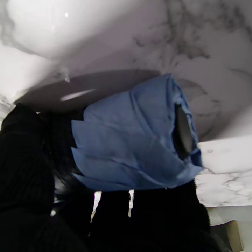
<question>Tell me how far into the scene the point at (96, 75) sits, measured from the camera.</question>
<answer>90 mm</answer>
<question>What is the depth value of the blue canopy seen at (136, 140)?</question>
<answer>77 mm</answer>
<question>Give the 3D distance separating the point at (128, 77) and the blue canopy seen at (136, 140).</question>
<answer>33 mm</answer>
